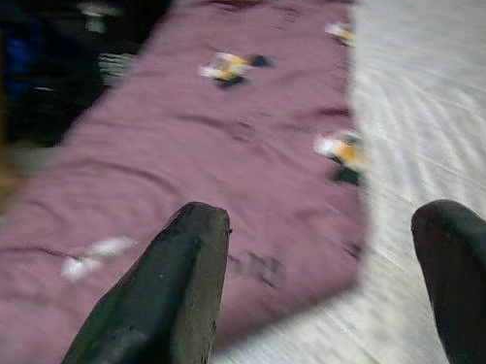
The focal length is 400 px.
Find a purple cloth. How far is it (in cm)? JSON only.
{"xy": [170, 140], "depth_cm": 57.8}
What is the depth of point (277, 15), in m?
0.98
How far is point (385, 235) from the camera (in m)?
0.46
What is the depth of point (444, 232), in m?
0.09
